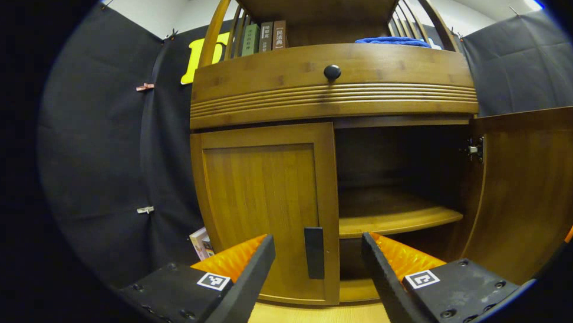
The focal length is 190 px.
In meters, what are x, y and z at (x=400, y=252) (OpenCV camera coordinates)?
(0.071, 0.071, 0.094)

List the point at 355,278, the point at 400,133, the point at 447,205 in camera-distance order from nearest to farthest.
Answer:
the point at 447,205 → the point at 355,278 → the point at 400,133

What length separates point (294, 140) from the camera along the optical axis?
29.7 cm

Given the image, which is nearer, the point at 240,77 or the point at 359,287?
the point at 240,77

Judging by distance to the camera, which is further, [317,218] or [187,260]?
[187,260]

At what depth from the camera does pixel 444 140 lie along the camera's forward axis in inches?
12.76

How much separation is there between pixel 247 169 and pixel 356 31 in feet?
2.425

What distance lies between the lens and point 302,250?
0.327 m

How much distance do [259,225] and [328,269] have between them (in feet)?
0.566

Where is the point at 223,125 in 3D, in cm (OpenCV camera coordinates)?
(-11.7, -7.1, 32.4)

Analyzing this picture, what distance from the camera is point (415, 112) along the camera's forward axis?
0.771 feet

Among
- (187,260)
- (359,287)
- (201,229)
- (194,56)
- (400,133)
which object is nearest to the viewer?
(359,287)

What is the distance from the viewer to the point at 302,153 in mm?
298

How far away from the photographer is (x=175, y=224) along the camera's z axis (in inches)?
34.41

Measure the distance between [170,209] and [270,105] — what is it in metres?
0.930

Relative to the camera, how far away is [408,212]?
33.7 cm

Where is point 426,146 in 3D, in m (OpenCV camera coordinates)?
(0.403, -0.043, 0.436)

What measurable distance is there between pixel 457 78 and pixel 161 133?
3.733 feet

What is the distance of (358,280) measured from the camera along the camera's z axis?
1.482 ft

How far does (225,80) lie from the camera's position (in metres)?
0.314

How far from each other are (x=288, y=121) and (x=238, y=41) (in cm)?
43.0

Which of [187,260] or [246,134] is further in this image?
[187,260]

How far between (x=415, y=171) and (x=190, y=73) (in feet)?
3.634
